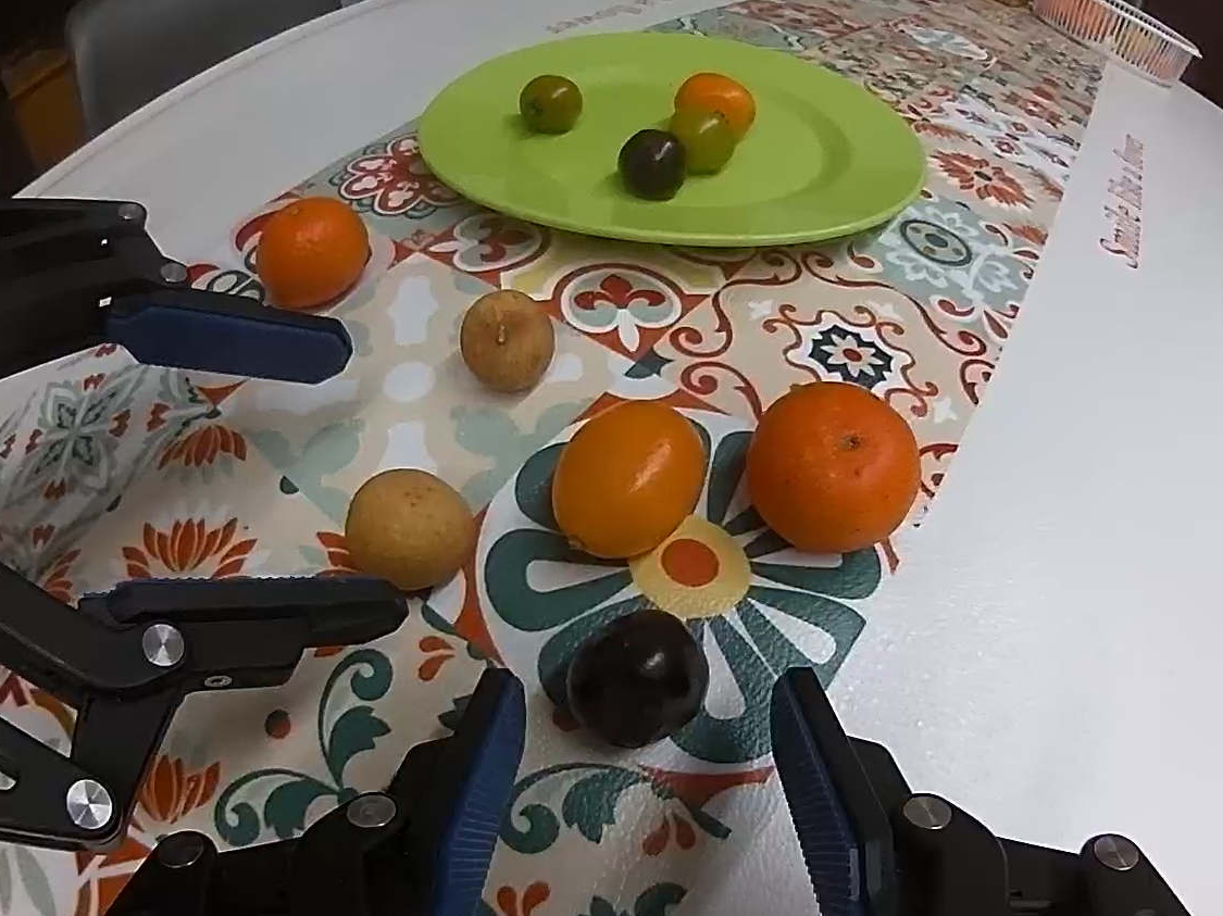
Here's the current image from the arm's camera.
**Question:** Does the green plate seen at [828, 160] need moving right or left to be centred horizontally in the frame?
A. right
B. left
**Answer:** B

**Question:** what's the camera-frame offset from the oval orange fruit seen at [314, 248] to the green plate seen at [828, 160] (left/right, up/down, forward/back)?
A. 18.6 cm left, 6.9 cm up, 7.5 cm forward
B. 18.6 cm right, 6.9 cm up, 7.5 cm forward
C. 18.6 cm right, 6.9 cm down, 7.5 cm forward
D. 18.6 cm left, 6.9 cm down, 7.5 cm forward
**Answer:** B

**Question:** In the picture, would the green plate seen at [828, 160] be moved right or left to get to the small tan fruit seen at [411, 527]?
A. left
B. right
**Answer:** A

